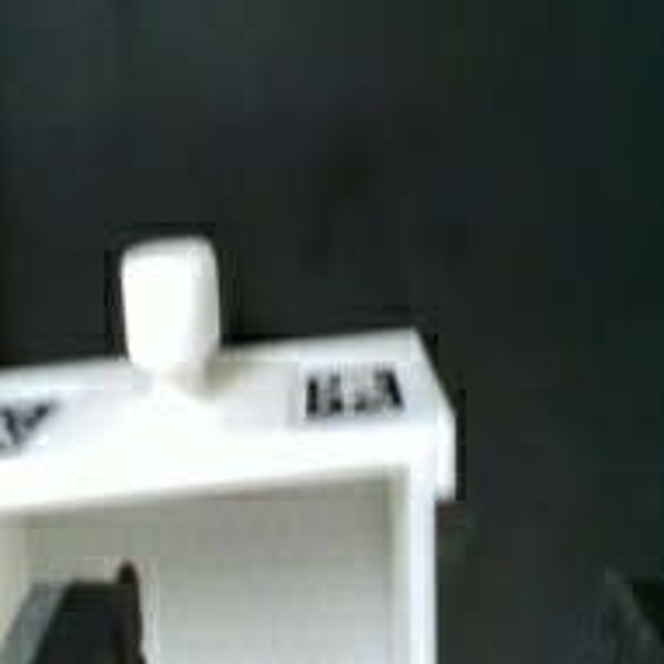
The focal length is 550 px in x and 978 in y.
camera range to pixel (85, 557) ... 138 millimetres
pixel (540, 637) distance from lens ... 151 millimetres
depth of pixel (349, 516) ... 145 millimetres
